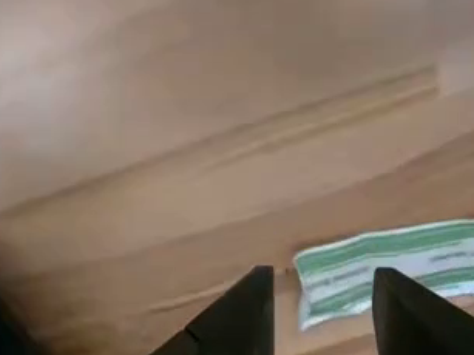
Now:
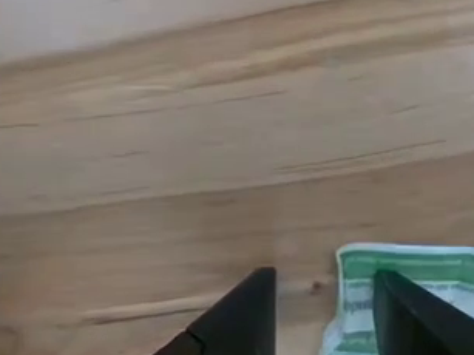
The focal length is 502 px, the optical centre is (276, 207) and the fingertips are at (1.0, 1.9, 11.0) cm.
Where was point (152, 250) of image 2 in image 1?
[185, 266]
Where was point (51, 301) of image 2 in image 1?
[129, 303]
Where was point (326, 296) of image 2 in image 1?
[294, 276]
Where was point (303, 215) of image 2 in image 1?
[271, 232]
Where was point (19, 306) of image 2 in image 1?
[110, 309]
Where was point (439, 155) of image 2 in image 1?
[342, 187]
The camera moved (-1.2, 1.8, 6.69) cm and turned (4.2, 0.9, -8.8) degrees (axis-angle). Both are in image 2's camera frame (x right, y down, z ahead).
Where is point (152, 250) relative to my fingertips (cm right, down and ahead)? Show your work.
Same point in image 1: (185, 266)
Lens distortion: small
Corrected for the turn = (185, 266) rotated by (-4.2, -0.9, 8.8) degrees = (165, 288)
Shift in y = 288 - 250 = 38 px
Pixels from centre = 288 - 207 = 81 px
Depth = (focal length × move down - pixels from centre × move ahead) / shift = (502 × 1.8 - 81 × 6.69) / 38 = (903.6 - 541.89) / 38 = 361.71 / 38 = 9.5 cm
Right of the camera = (x - centre x) × depth / focal length = (152 - 276) × 9.5 / 502 = -2.3 cm
Down from the camera = (y - centre y) × depth / focal length = (250 - 207) × 9.5 / 502 = 0.8 cm
Offset = (right, down, depth) - fingertips = (-2.3, 0.8, 9.5) - (1.0, 1.9, 11.0) = (-3.3, -1.1, -1.5) cm
Would the fingertips close on that exact spot? maybe
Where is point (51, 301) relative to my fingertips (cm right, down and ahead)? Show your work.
Same point in image 1: (129, 303)
Lens distortion: small
Corrected for the turn = (129, 303) rotated by (-4.2, -0.9, 8.8) degrees = (102, 317)
Shift in x = 102 - 51 = 51 px
Pixels from centre = 102 - 276 = -174 px
Depth = (focal length × move right - pixels from centre × move ahead) / shift = (502 × (-1.2) - (-174) × 6.69) / 51 = (-602.4 - (-1164.06)) / 51 = 561.66 / 51 = 11.0 cm
Right of the camera = (x - centre x) × depth / focal length = (51 - 276) × 11.0 / 502 = -4.9 cm
Down from the camera = (y - centre y) × depth / focal length = (301 - 207) × 11.0 / 502 = 2.1 cm
Offset = (right, down, depth) - fingertips = (-4.9, 2.1, 11.0) - (1.0, 1.9, 11.0) = (-5.9, 0.2, 0.0) cm
Would the fingertips close on that exact spot? no
